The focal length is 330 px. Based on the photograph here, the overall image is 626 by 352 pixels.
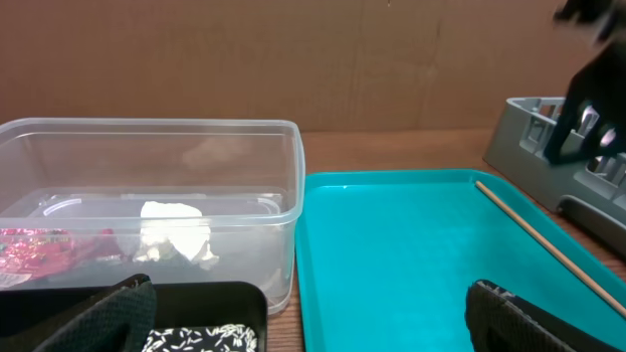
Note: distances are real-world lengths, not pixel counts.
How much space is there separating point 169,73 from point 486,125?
0.610 metres

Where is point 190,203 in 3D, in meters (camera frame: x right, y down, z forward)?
(-0.150, 0.034, 0.397)

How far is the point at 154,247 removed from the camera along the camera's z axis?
23.2cm

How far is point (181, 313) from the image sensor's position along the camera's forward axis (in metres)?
0.249

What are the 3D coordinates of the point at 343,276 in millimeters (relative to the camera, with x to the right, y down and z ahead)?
(29, 97, 315)

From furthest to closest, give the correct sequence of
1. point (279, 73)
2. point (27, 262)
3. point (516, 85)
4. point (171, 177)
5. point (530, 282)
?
point (516, 85) → point (279, 73) → point (171, 177) → point (530, 282) → point (27, 262)

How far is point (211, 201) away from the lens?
1.314 ft

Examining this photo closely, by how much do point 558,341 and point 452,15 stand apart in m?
0.602

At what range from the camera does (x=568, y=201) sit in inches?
16.03

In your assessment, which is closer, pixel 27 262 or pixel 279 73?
pixel 27 262

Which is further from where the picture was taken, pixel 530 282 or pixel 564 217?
pixel 564 217

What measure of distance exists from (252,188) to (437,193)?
24.7 cm

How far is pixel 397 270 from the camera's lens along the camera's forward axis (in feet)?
1.064

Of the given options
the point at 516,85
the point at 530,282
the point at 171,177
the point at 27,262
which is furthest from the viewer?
the point at 516,85

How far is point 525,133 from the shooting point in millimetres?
471

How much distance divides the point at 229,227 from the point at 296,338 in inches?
4.28

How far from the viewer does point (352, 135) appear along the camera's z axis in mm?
611

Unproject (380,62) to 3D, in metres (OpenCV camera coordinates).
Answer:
(0.117, -0.197, 0.569)

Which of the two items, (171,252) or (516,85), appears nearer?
(171,252)

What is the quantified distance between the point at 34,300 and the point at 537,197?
0.558 m

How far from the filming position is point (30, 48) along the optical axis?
1.625ft

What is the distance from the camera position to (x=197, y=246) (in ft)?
0.769

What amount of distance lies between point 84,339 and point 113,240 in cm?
18.5
